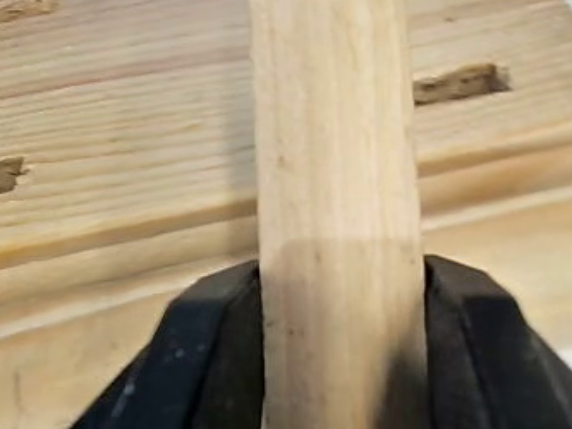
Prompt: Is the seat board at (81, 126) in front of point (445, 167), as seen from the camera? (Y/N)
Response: N

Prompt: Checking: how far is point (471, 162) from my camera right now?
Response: 126 mm

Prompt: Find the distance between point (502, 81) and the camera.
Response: 137 mm

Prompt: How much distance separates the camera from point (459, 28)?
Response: 154 mm

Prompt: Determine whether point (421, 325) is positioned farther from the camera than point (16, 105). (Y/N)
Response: N

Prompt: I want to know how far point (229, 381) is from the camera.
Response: 70 mm

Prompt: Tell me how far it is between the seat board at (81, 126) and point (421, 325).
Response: 117 mm

